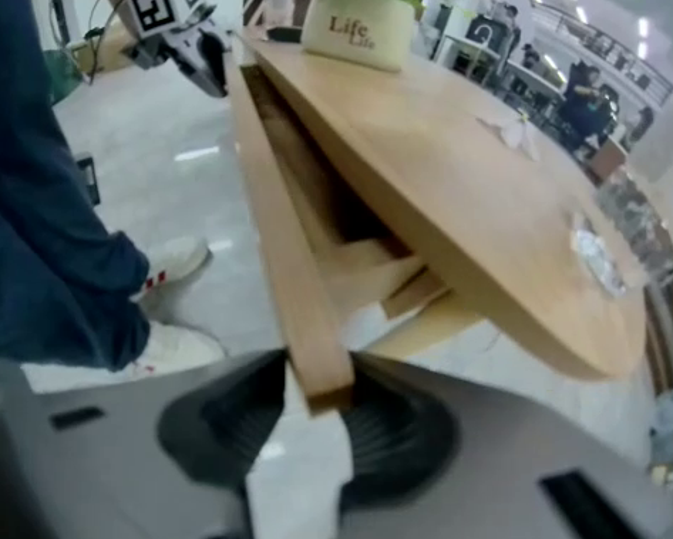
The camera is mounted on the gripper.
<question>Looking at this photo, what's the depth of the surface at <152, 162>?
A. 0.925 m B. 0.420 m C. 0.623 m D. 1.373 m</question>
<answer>C.</answer>
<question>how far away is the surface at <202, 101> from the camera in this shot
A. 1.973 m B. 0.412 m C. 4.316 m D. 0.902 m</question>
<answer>D.</answer>
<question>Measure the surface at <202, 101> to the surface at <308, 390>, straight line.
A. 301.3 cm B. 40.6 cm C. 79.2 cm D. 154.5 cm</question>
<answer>D.</answer>
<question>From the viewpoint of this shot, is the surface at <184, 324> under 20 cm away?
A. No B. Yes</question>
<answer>A.</answer>
